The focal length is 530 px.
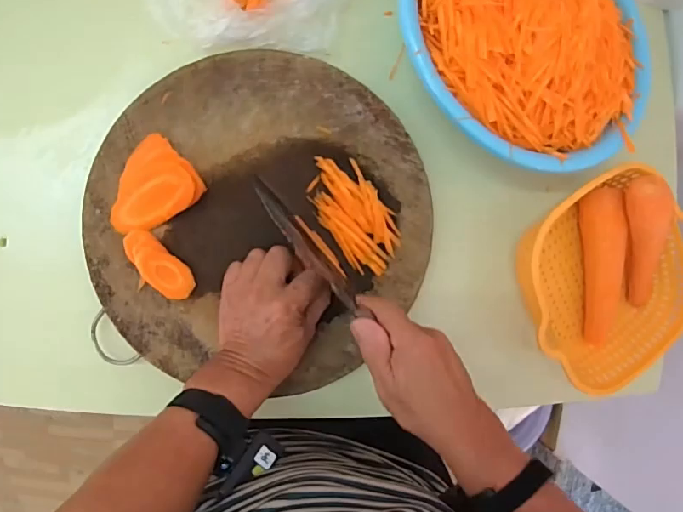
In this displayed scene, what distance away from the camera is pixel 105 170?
0.452 m

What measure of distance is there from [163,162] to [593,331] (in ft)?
1.635

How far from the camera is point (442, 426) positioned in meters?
0.380

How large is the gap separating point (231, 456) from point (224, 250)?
187mm

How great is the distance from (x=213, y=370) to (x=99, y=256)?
0.159 metres

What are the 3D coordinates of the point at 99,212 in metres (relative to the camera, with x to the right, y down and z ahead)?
(-0.225, -0.042, 0.452)

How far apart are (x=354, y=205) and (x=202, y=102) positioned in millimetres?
173

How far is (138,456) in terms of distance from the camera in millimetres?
325

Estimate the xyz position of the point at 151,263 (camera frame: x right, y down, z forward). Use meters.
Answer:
(-0.171, 0.006, 0.451)

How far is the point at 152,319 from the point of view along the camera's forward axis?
46.9 cm

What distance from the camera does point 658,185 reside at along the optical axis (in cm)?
49.3

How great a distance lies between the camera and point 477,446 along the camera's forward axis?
0.368 meters

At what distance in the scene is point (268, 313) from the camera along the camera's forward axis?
1.419ft

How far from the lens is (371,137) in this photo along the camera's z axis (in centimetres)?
49.8

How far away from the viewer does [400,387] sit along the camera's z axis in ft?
1.293

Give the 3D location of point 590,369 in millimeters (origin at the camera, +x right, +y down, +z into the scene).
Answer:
(290, 129, 550)
